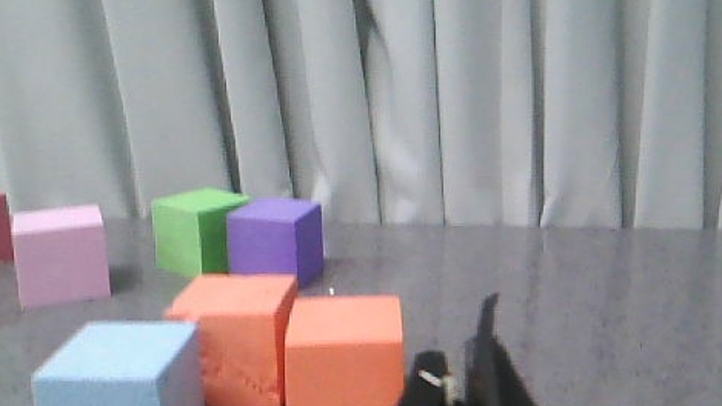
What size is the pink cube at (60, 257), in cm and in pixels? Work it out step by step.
Actual span ≈ 7.3 cm
Endpoints: (55, 210), (66, 300)
Span in the image = √((66 - 55)² + (300 - 210)²) = 91 px
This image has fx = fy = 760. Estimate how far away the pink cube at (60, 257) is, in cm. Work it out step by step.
Depth = focal length · actual span / span in the image = 760 · 7.3 / 91 = 61.0 cm
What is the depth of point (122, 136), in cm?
81.3
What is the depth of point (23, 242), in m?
0.570
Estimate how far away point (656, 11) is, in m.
0.741
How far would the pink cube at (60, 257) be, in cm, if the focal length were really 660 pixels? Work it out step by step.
Depth = focal length · actual span / span in the image = 660 · 7.3 / 91 = 52.9 cm
